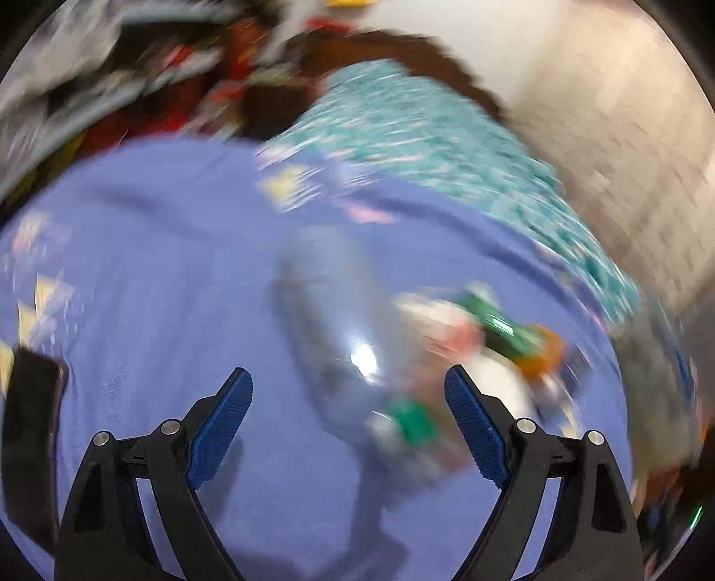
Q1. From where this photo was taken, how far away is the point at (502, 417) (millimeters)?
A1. Around 73 millimeters.

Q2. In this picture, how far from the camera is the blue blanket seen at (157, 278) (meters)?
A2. Around 0.205 meters.

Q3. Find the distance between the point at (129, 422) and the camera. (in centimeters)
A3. Around 13.1 centimeters.

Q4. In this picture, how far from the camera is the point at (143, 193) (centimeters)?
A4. Around 25.8 centimeters.

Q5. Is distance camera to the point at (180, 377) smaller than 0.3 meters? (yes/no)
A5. Yes.

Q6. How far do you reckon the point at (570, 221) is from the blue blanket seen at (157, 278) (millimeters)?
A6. Around 1313 millimeters.

